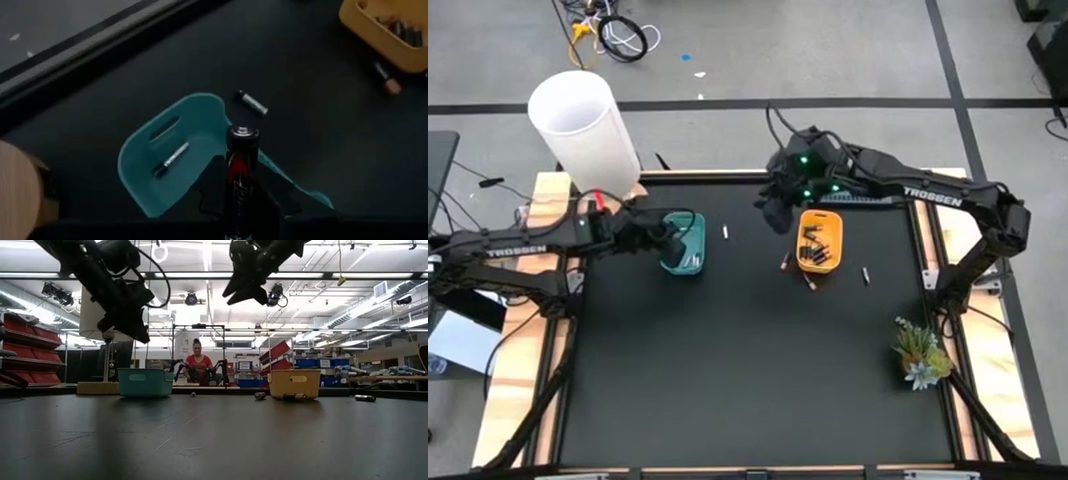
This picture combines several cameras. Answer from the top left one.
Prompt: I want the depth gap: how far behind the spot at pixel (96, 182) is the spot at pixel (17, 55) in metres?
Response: 1.079

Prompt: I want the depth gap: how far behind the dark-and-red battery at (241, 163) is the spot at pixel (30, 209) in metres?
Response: 0.097

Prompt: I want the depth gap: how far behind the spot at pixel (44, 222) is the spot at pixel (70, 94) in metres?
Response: 0.082

